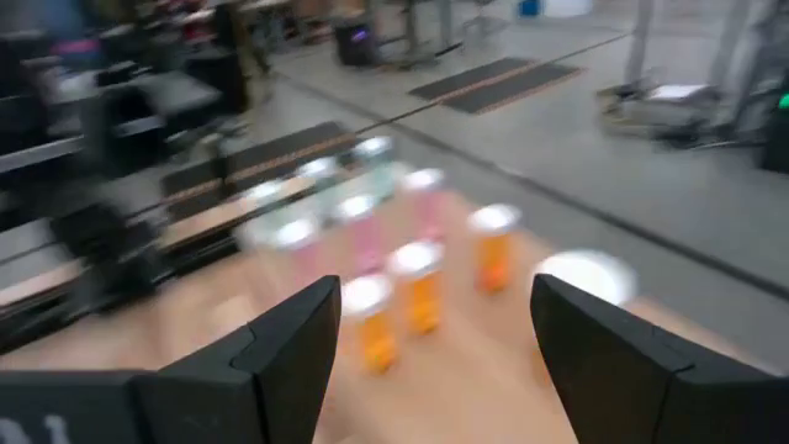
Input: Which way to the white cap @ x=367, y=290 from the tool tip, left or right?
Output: Left
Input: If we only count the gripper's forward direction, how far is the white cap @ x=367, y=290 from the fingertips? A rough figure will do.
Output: 4 inches
